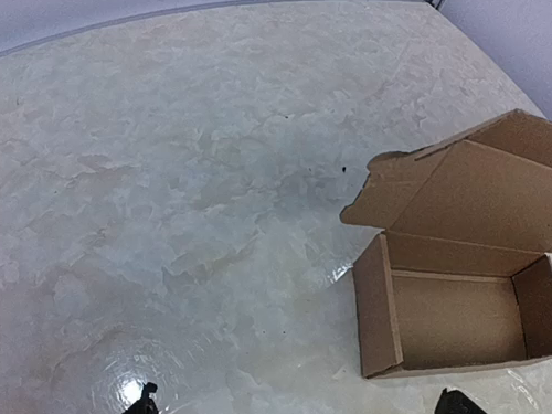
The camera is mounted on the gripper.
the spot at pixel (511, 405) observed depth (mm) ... 260
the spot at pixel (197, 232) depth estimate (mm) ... 288
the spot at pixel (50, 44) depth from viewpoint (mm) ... 366
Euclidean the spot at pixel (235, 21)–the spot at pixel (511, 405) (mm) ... 514
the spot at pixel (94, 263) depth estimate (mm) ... 256
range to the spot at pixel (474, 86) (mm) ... 519
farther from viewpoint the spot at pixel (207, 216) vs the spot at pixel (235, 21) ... spot at pixel (235, 21)
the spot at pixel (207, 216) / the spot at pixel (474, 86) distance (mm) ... 456
